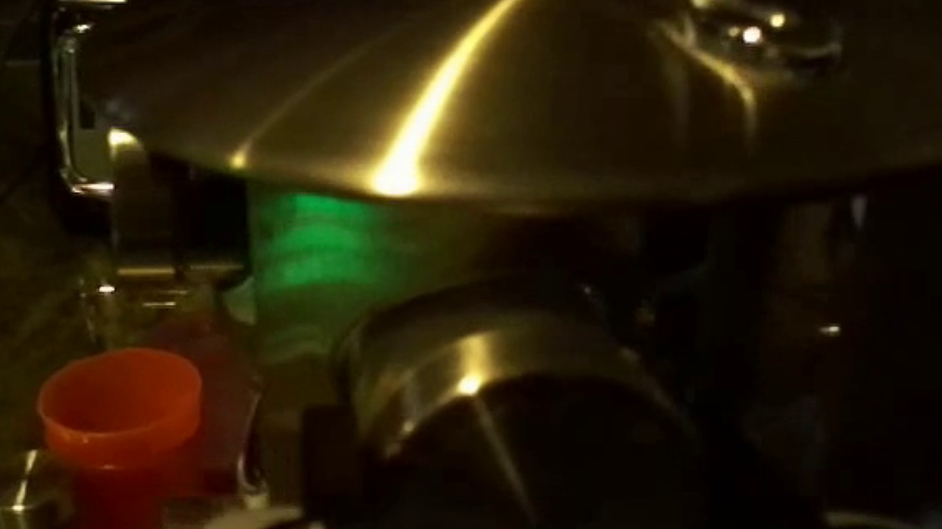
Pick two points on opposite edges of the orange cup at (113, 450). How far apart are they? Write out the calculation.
Real span ≈ 6.2 cm
Endpoints: (48, 450), (188, 450)
Span in pixels = 188 - 48 = 140 px
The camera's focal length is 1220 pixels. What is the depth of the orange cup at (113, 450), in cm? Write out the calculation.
Distance from the camera = focal length · real span / span in pixels = 1220 · 6.2 / 140 = 54.0 cm
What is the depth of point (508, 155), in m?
0.149
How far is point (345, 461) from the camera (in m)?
0.147
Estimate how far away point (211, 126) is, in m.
0.165
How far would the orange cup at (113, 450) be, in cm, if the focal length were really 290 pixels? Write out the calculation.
Distance from the camera = focal length · real span / span in pixels = 290 · 6.2 / 140 = 12.8 cm
